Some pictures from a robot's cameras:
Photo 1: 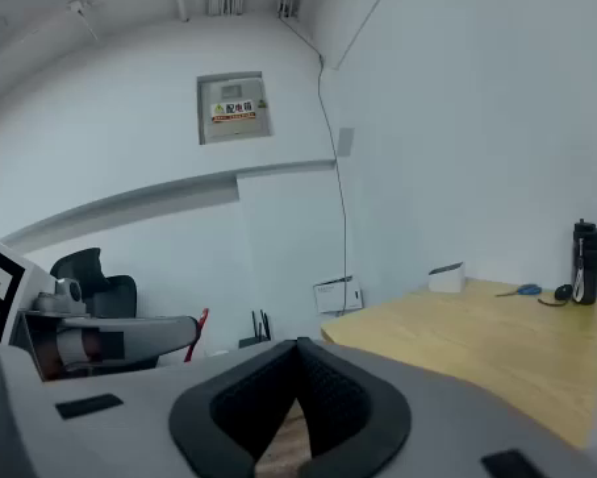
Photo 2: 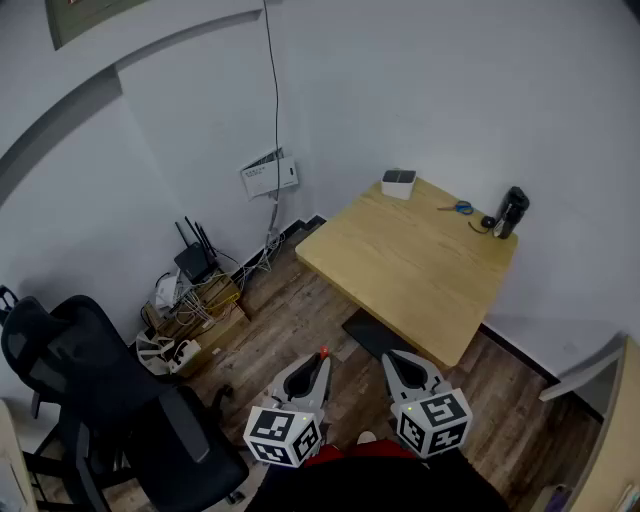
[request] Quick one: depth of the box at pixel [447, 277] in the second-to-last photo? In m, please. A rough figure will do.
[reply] 0.56 m
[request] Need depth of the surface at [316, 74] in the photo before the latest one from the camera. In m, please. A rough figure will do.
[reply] 1.24 m
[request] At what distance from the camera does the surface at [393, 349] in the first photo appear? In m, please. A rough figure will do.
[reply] 0.36 m
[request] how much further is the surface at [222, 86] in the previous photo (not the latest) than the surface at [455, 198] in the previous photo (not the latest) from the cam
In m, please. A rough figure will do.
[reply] 0.50 m
